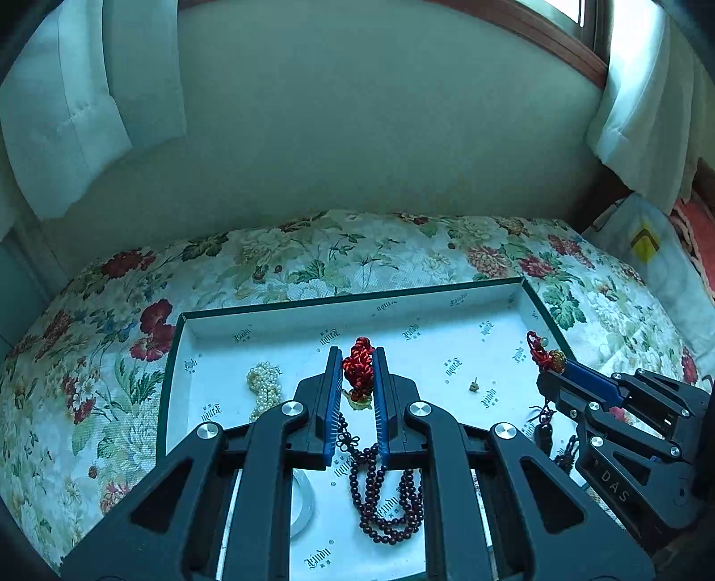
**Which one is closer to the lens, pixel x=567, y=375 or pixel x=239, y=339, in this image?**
Pixel x=567, y=375

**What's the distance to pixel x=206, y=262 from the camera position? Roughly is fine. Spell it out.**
Thirty-two centimetres

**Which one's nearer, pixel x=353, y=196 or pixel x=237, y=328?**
Pixel x=237, y=328

